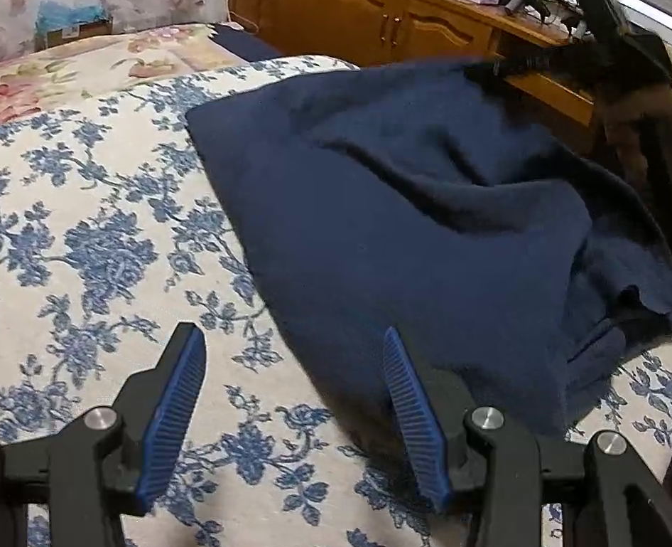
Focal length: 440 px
dark blue cloth pixel ... (415,204)
the spot at (238,49) / the wooden cabinet seen at (359,12) distance ... 0.58 metres
pixel of the blue flower bedspread ... (18,247)
measured depth of the spot at (523,62) ... 0.26 metres
the spot at (44,45) camera depth ... 1.36 metres
